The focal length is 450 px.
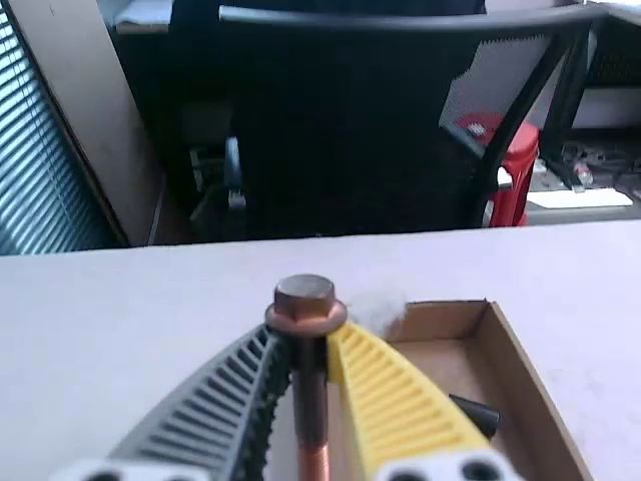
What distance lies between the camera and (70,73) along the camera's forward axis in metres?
1.335

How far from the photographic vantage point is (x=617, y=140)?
2.177 meters

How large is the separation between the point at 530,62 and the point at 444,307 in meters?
0.443

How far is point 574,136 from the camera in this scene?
218.4cm

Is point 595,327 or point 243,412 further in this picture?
point 595,327

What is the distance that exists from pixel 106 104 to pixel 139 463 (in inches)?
67.64

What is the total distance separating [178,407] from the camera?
9.0 cm

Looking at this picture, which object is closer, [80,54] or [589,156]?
[80,54]

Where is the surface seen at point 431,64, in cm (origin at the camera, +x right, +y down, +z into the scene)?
(14.4, -23.4, 59.9)

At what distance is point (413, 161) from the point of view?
2.384 feet

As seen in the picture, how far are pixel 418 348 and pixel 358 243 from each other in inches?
5.56

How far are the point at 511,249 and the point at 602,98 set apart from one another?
6.775ft

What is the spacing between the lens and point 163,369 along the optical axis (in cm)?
36.6

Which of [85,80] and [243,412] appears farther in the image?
[85,80]

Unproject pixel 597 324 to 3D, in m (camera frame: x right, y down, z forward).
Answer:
(0.225, 0.067, 0.371)

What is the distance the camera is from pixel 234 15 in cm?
54.9

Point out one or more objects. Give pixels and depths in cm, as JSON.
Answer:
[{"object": "bolt", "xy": [308, 396], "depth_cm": 12.9}]

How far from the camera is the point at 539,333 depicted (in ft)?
1.211
